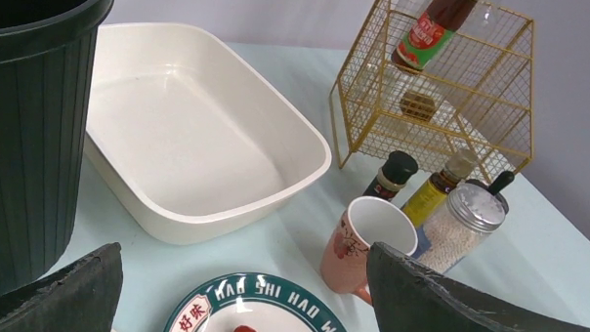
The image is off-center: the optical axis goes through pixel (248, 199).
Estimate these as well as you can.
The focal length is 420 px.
camera frame (x forward, y left, z up): where is the spice jar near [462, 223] relative to the fingertip point, in m?

(0.292, -0.227, -0.006)

Estimate the camera-relative 3D coordinates of the yellow-capped bottle. Units: m. Axes: x forward, y left, z up.

(0.535, -0.229, 0.001)

